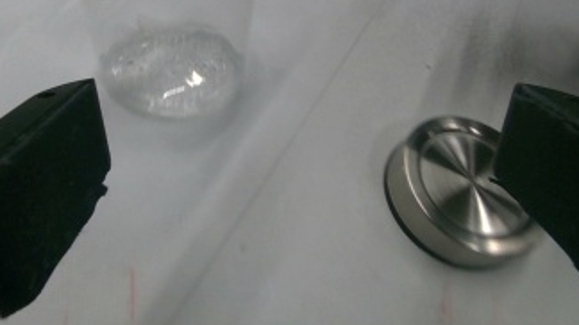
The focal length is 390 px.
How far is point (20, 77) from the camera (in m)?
0.191
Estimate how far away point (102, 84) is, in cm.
19.7
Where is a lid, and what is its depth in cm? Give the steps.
Location: (454, 188)
Opposite edges: (425, 122), (484, 268)
Apparent size = sqrt((484 - 425)**2 + (268 - 122)**2) = 157 px
Actual size ~ 7.1 cm
Distance from the camera = focal length * actual size / apparent size = 390 * 7.1 / 157 = 17.6 cm
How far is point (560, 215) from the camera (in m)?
0.072
